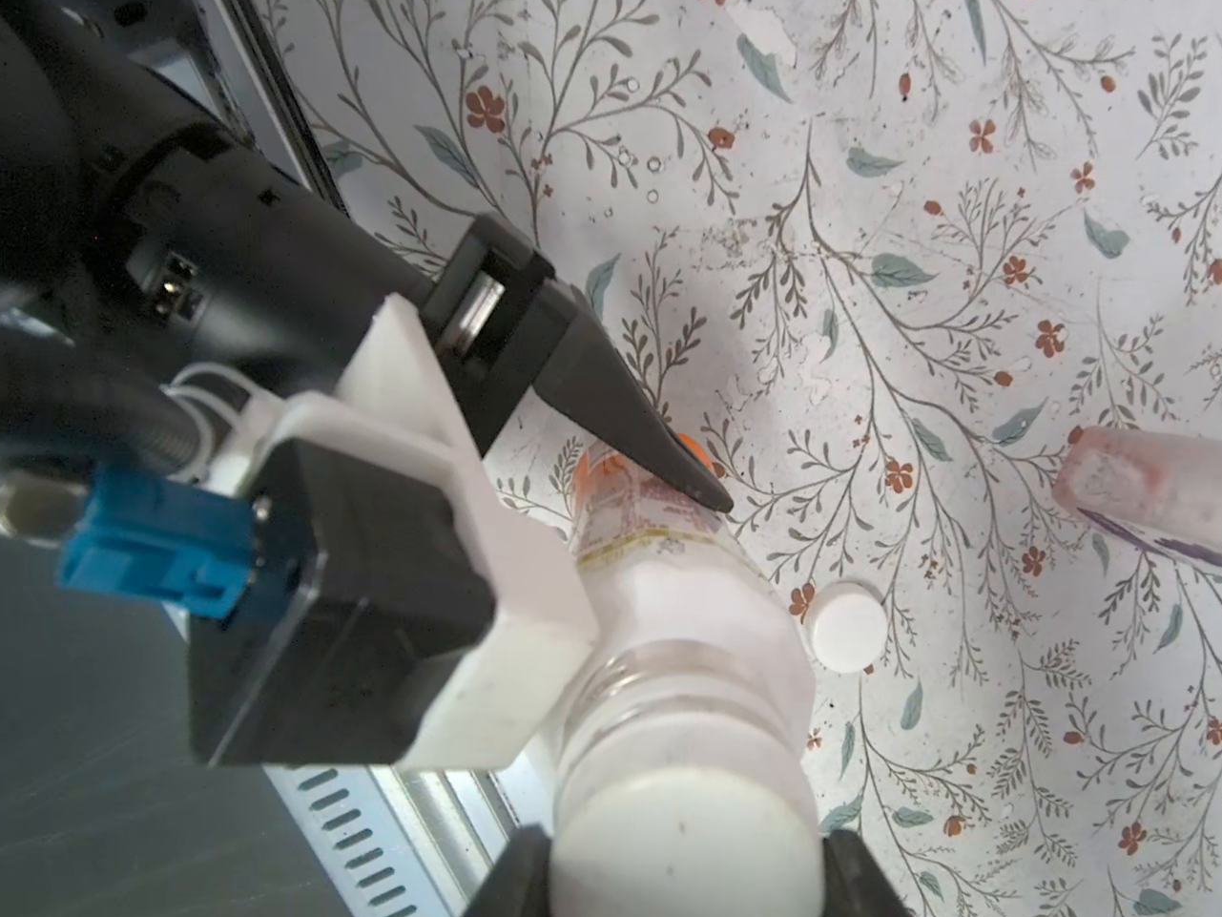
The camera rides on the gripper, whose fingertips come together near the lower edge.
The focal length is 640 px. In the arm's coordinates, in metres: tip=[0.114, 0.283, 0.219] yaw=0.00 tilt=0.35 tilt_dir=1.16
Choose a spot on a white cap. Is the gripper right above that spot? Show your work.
White cap: at (686, 895)
Where the gripper would land: (690, 870)
Error right in the picture ≈ -0.002 m
Error up in the picture ≈ 0.004 m
Picture right, in the arm's axes = (cos(yaw), sin(yaw)) = (cos(0.00), sin(0.00)) = (1.000, 0.000)
Picture up, in the arm's axes = (-sin(yaw), cos(yaw)) = (0.000, 1.000)
Move = error right × picture right + error up × picture up = -0.002 × (1.000, 0.000) + 0.004 × (0.000, 1.000) = (-0.002, 0.004) m
New position = tip + move = (0.114, 0.283) + (-0.002, 0.004) = (0.112, 0.287) m
Distance to move = √((-0.002)² + 0.004²) = 0.004 m
Lined up (within 0.02 m)? 0.004 < 0.02, so yes
